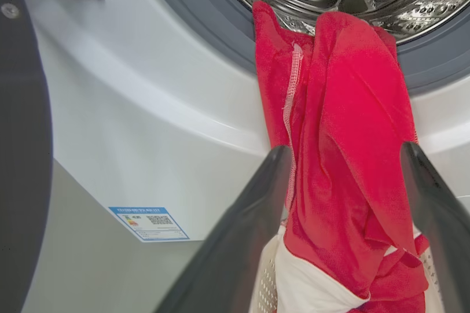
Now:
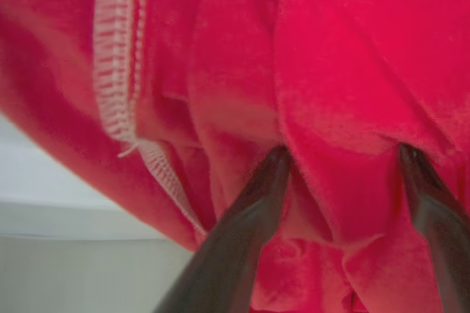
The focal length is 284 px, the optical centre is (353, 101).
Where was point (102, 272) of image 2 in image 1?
[181, 252]
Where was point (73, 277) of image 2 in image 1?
[160, 256]
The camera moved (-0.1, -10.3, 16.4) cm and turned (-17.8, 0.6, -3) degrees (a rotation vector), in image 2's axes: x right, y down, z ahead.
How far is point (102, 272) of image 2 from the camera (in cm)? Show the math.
Same point in image 1: (181, 252)
Lens distortion: too large to triangulate
Depth by eye: about 27.5 cm
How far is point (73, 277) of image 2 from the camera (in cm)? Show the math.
Same point in image 1: (160, 256)
Lens distortion: too large to triangulate
Depth by eye: about 26.8 cm
